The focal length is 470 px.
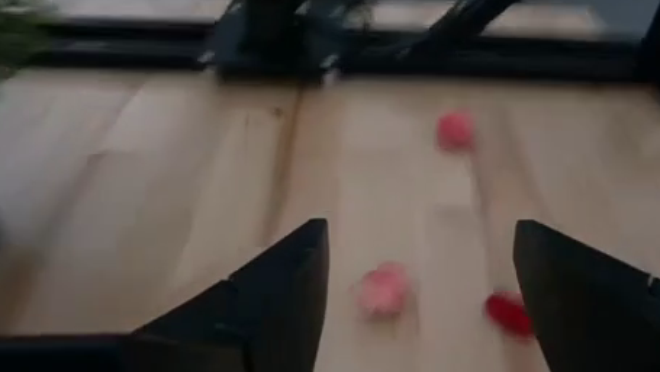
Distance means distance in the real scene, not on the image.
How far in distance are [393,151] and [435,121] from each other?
2.29 inches

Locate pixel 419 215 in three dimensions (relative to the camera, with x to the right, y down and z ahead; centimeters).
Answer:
(6.1, 2.0, 31.5)

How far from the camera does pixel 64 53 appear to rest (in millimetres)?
472

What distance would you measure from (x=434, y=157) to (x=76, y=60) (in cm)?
35.7

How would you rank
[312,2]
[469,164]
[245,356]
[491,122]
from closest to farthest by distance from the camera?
[245,356]
[469,164]
[491,122]
[312,2]

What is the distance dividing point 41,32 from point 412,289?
237 mm

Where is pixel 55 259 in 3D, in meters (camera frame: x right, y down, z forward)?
(-0.162, 0.043, 0.300)

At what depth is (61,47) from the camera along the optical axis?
481 mm

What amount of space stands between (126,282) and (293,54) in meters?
0.25

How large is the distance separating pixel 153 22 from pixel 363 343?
1.398ft

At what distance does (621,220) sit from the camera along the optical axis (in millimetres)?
304

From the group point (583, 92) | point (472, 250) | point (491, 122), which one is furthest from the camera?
point (583, 92)

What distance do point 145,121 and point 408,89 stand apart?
0.760 ft

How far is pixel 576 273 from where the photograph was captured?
0.248 ft

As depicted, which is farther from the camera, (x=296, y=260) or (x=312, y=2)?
(x=312, y=2)

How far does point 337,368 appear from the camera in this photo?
0.24m

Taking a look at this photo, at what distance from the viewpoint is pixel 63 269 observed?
11.56 inches

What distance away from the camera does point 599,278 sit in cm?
7.2

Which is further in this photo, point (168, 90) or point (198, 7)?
point (198, 7)

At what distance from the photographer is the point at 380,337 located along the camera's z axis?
250 millimetres

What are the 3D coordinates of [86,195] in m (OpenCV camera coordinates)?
(-0.166, 0.006, 0.341)

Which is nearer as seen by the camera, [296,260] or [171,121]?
[296,260]

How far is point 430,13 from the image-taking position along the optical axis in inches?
21.45
